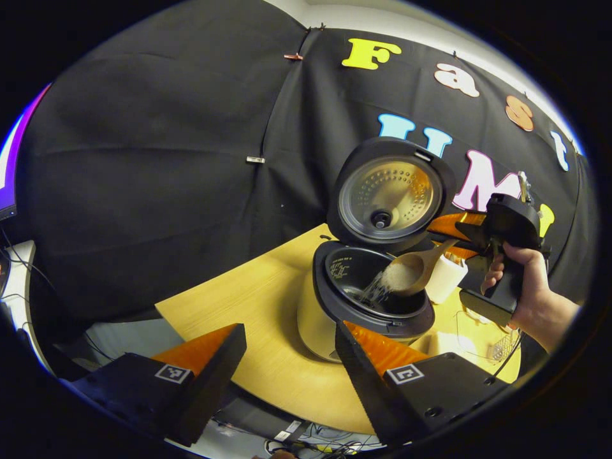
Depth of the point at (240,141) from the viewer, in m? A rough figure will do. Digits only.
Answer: 0.80
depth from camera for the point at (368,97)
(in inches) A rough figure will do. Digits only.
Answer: 29
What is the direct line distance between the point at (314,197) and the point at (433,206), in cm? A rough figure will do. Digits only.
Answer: 68
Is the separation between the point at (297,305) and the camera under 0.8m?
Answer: Yes
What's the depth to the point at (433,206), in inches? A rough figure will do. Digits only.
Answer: 13
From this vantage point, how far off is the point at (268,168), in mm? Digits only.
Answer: 1002
